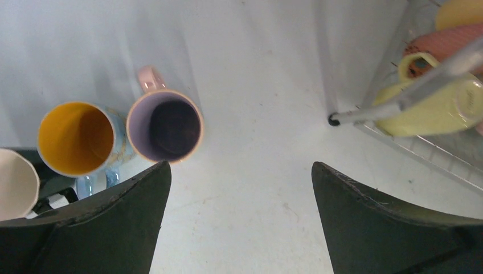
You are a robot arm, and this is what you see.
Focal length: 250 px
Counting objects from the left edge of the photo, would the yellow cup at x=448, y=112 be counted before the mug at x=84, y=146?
No.
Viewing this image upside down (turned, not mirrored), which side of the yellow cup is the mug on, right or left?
Right.
